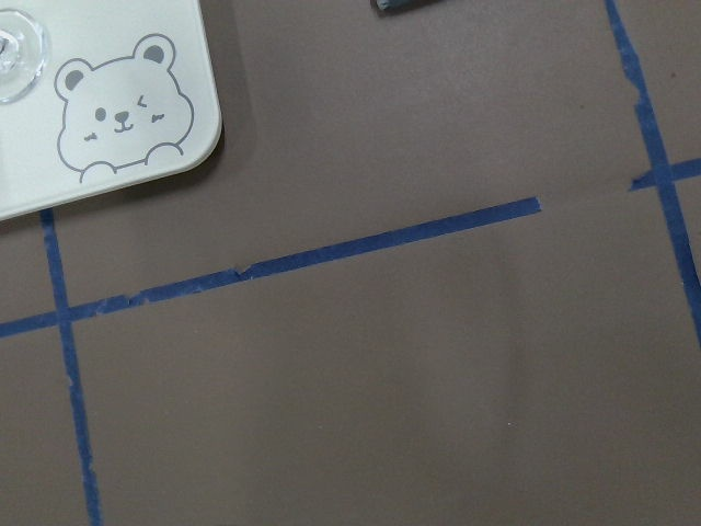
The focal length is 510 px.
[request] depth of the spot at (343, 501)
I need it in cm.
[reply] 31.4 cm
[request] Find the distance between the spot at (435, 473) and the camera. I need it in cm.
[reply] 30.7 cm
[request] Which has more distance from the camera: the spot at (1, 198) or the spot at (598, 171)?
[reply] the spot at (1, 198)
[request] Camera distance of the spot at (329, 436), in cm?
[reply] 31.8 cm
[request] So how far away from us is the spot at (378, 126) in this picture, in cm?
[reply] 32.6 cm
[request] What's the depth of the spot at (317, 494) in this frame, in cm?
[reply] 31.7 cm
[request] Between the spot at (329, 436) and the spot at (378, 126), what's the distance, in cm?
[reply] 20.0 cm
